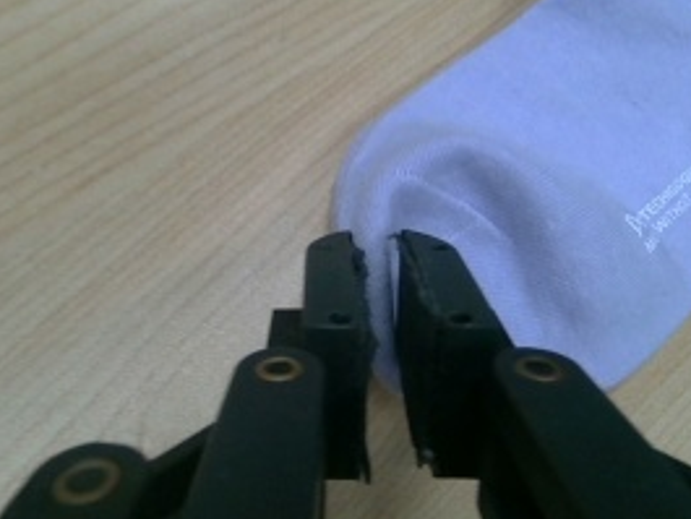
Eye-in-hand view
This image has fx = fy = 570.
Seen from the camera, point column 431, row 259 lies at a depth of 89 millimeters.
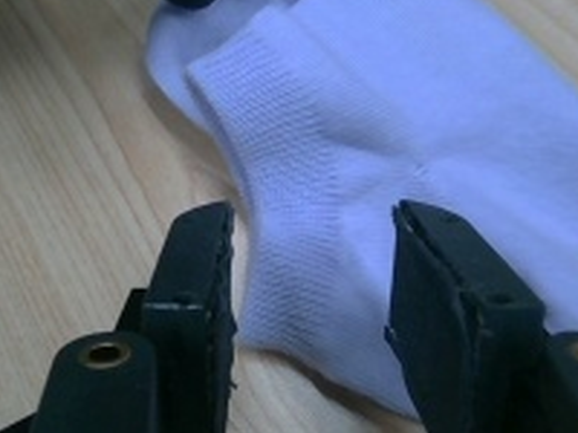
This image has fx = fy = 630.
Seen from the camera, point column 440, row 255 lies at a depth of 82 millimeters.
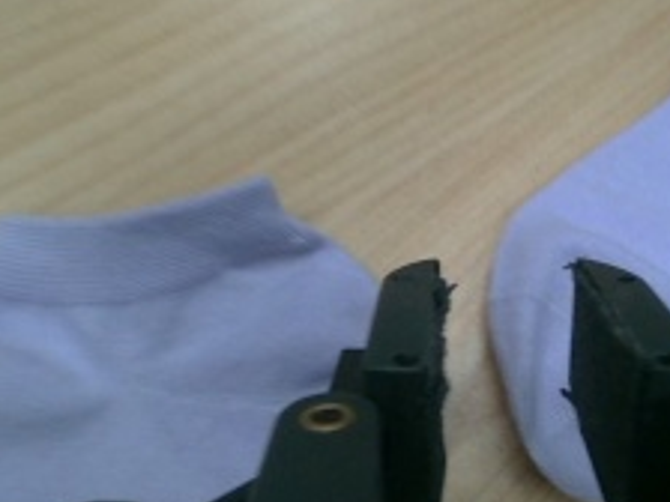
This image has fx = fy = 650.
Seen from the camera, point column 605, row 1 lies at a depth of 177 millimeters.
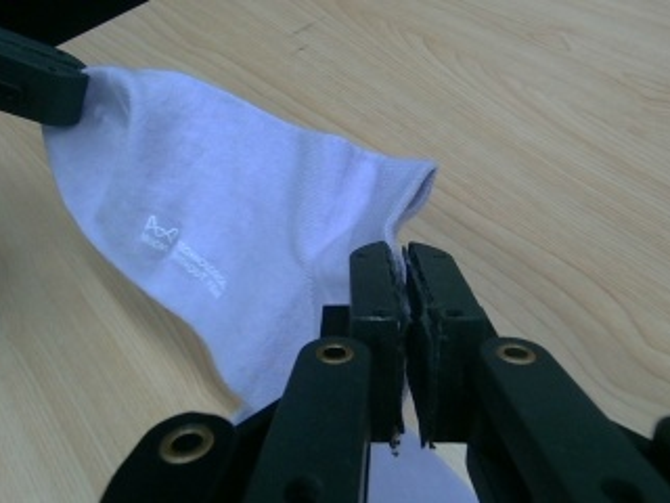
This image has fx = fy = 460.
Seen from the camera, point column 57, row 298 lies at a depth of 236 millimeters.
